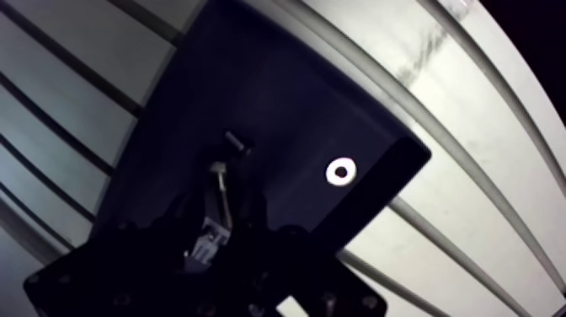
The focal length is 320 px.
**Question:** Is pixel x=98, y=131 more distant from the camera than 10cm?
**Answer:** yes

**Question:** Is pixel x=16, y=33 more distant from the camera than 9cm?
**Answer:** yes

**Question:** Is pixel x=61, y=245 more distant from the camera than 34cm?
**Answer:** no

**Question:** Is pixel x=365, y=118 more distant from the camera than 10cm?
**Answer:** yes

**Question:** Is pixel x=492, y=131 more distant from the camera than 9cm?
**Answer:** yes

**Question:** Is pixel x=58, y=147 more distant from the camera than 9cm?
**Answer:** yes

